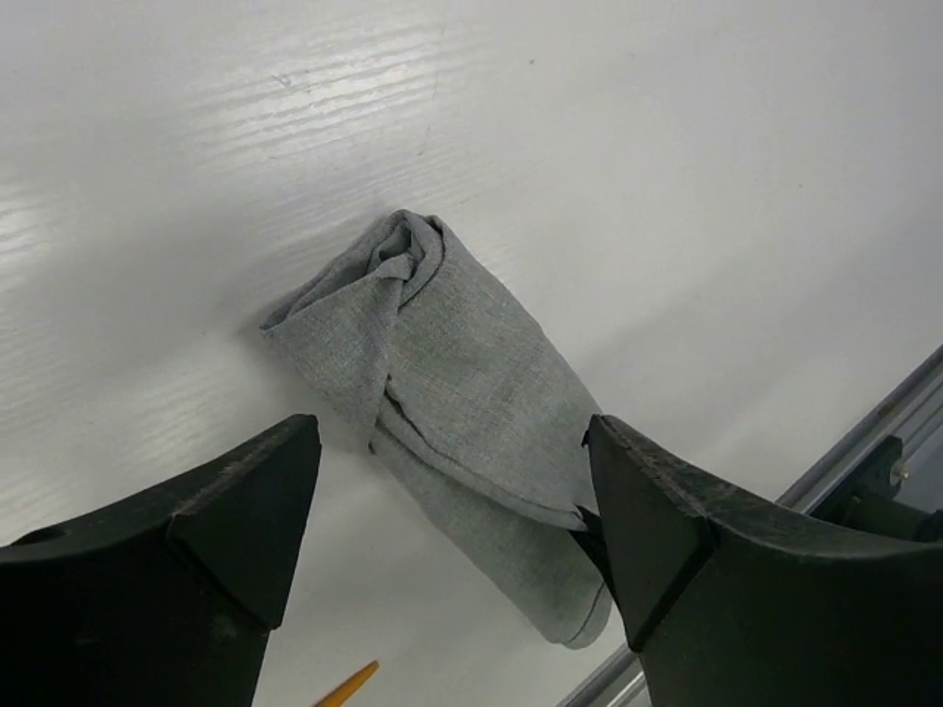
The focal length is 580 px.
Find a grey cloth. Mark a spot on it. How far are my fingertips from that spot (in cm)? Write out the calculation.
Where the fingertips would meet: at (453, 424), depth ≈ 14.9 cm
Grey cloth: at (447, 379), depth ≈ 24.9 cm
Ahead = object depth − fingertip depth = 24.9 − 14.9 = 10.0 cm
Right of the fingertips ≈ -0.6 cm
Down from the fingertips ≈ -0.9 cm
Distance = √(ahead² + right² + down²) = √(10.0² + (-0.6)² + (-0.9)²) = 10.1 cm
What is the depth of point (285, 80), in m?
0.20
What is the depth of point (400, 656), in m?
0.28
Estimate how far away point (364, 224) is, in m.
0.23
